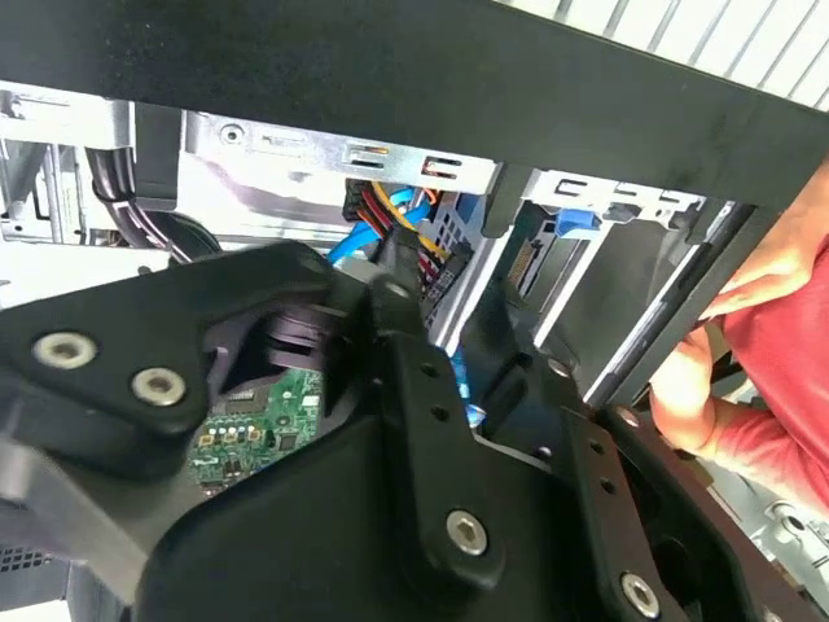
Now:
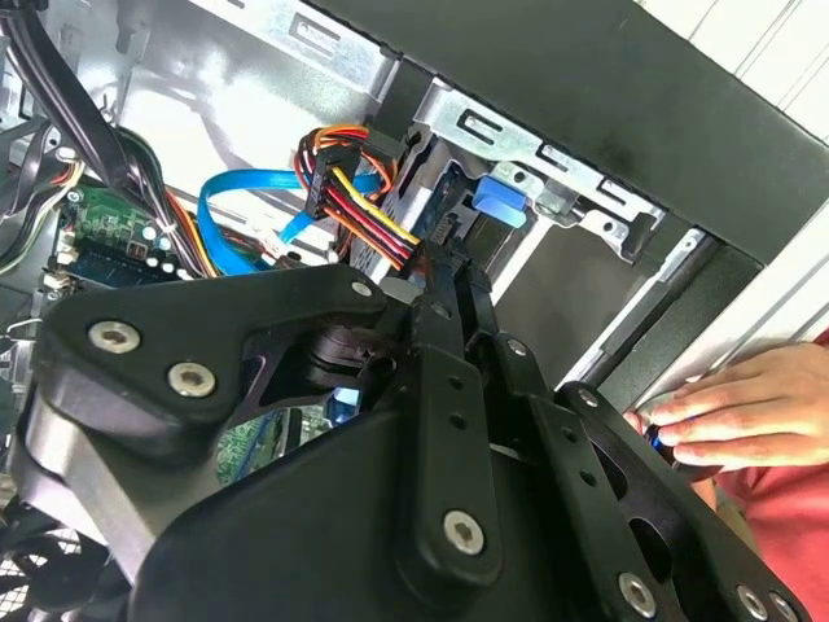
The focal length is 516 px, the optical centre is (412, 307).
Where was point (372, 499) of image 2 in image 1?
on the gripper
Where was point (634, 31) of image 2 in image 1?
[692, 88]
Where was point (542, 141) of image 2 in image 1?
[618, 182]
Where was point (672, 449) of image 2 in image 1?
hidden
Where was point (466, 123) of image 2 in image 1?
[560, 188]
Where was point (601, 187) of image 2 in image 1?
[662, 196]
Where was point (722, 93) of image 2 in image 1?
[756, 108]
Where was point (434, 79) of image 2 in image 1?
[535, 169]
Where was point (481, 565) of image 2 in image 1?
on the gripper
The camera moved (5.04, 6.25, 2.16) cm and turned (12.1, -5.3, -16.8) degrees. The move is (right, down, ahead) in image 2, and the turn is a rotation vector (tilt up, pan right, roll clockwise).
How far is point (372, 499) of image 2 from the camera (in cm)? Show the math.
In image 1: it moves with the camera, so can't triangulate
Estimated depth ~ 7.3 cm
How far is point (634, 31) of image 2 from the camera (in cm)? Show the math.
In image 1: (692, 88)
Lens distortion: small
Corrected for the turn = (692, 88) rotated by (-12.1, 5.3, 16.8) degrees = (778, 293)
Disparity in y = 293 - 31 = 262 px
Pixels from centre = 293 - 307 = -14 px
Depth = (focal length * move down - pixels from centre * move ahead) / disparity = (516 * 6.25 - (-14) * 2.16) / 262 = (3225 - (-30.24)) / 262 = 3255.24 / 262 = 12.4 cm
